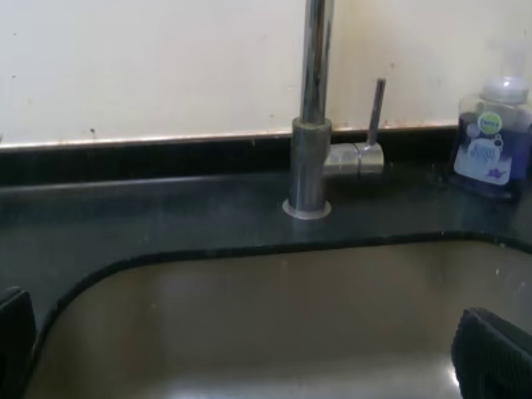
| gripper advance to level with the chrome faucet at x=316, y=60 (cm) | 29 |
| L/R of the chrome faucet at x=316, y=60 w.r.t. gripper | right |
